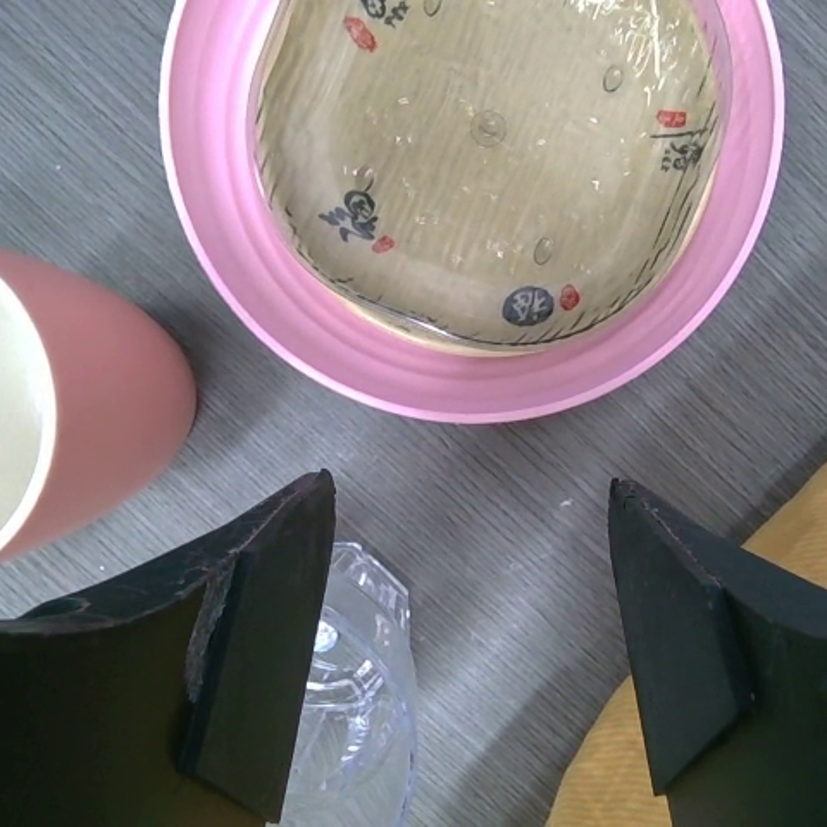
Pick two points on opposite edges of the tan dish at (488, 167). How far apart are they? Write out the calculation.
Actual size ≈ 14.5 cm
Edge pixels: (262, 176), (710, 176)
Size in the image = 710 - 262 = 448 px
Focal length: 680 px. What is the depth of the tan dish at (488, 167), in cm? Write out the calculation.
Depth = focal length · actual size / size in the image = 680 · 14.5 / 448 = 22.0 cm
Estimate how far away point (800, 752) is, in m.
0.063
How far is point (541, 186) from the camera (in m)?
0.230
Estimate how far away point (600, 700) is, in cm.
25.1
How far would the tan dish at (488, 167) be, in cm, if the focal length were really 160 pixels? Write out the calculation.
Depth = focal length · actual size / size in the image = 160 · 14.5 / 448 = 5.2 cm
